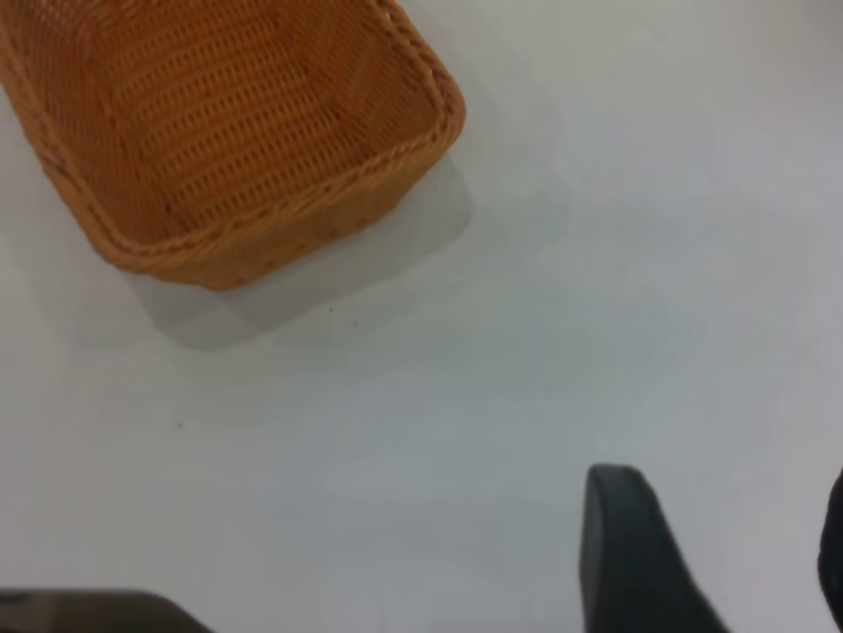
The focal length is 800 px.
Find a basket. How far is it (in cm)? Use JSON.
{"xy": [225, 119], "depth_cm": 50.5}
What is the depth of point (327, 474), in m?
0.414
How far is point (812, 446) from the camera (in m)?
0.418
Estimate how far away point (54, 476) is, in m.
0.416
